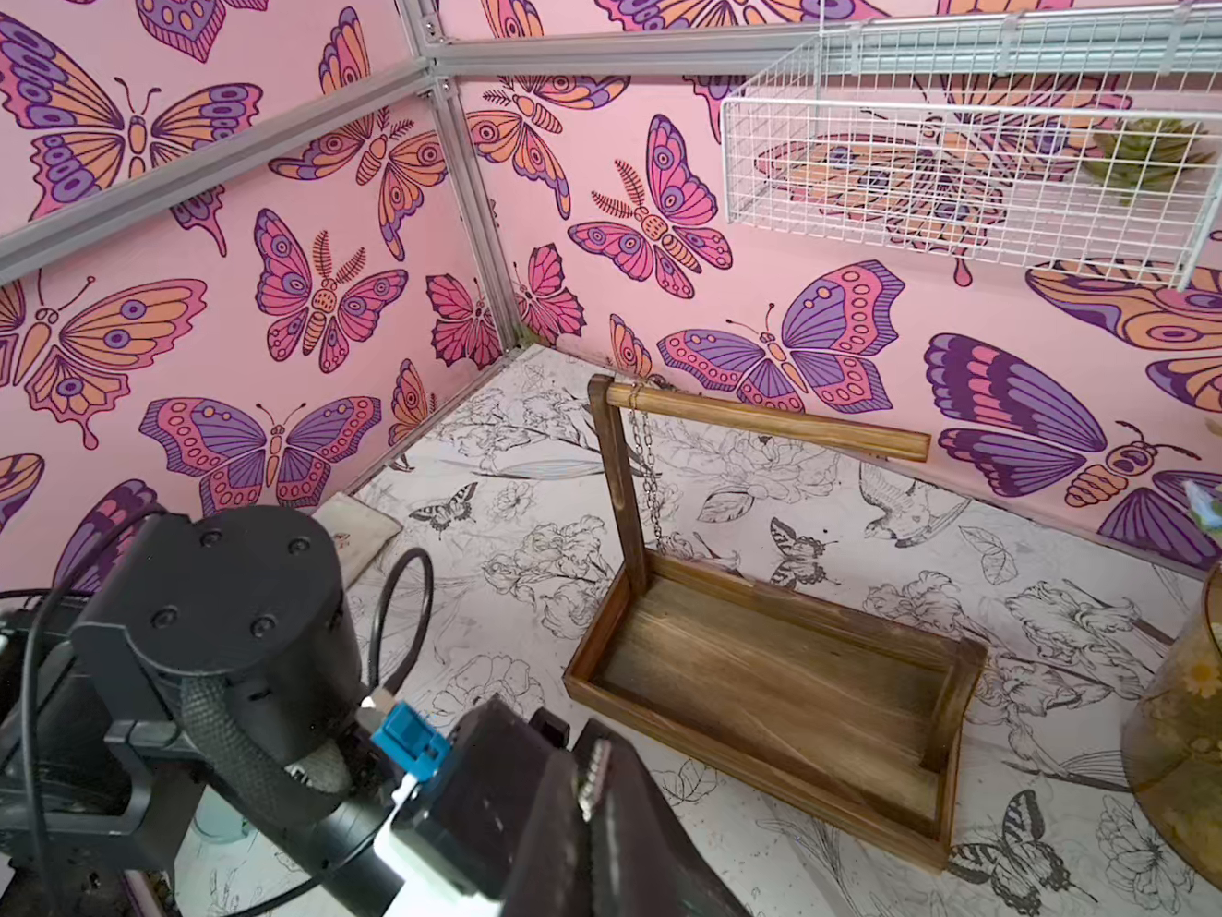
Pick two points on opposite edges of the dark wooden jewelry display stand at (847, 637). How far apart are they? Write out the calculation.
Actual span: about 31.8 cm
Endpoints: (608, 593), (983, 662)
Span in the image = sqrt((983 - 608)^2 + (662 - 593)^2) = 381 px
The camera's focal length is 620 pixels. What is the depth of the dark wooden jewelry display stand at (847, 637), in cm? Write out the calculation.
Depth = focal length * actual span / span in the image = 620 * 31.8 / 381 = 51.7 cm
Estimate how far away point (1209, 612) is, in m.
0.379
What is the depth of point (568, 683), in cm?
54.8
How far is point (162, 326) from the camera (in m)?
0.674
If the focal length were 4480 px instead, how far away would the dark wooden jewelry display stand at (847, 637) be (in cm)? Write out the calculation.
Depth = focal length * actual span / span in the image = 4480 * 31.8 / 381 = 373.9 cm
